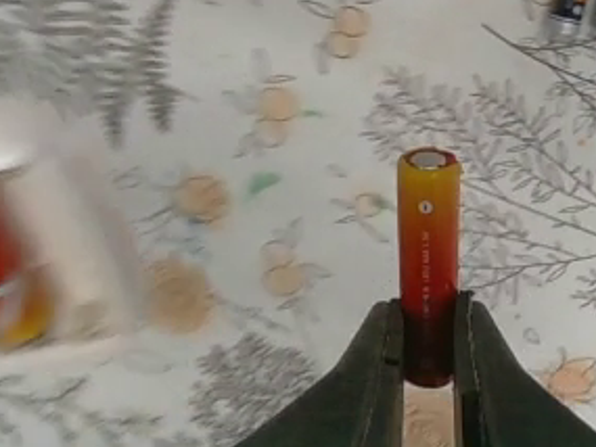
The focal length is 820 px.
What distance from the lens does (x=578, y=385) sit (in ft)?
0.86

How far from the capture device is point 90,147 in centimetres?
29.5

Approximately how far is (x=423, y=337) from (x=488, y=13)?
0.435 feet

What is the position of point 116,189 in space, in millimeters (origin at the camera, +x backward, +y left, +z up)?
(-297, 61, 12)

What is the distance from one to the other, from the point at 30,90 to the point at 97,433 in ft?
0.44

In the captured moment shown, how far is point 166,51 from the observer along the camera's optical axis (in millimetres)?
274

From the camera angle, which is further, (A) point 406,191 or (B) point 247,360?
(B) point 247,360

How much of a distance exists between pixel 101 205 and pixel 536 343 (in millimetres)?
175

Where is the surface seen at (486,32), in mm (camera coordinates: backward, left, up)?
(-238, -56, 57)

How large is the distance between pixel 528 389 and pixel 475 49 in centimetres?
16.1

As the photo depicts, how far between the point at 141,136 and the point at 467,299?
0.564 ft

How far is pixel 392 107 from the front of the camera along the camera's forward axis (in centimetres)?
25.5

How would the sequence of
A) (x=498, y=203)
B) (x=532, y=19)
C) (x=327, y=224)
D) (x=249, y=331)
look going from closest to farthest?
(x=532, y=19) → (x=498, y=203) → (x=327, y=224) → (x=249, y=331)

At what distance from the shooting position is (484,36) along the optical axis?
238 millimetres

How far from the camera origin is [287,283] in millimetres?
287

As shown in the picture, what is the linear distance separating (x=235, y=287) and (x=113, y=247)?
157mm

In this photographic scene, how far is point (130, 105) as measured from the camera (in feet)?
0.94

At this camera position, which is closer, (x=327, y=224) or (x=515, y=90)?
(x=515, y=90)

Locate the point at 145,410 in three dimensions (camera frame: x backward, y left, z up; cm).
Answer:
(-32.4, 5.6, -7.1)

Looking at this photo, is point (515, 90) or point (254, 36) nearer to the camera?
point (515, 90)

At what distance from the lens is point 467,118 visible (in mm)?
248

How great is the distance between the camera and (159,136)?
285 millimetres

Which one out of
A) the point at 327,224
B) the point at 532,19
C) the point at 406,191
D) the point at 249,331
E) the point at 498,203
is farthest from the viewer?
the point at 249,331
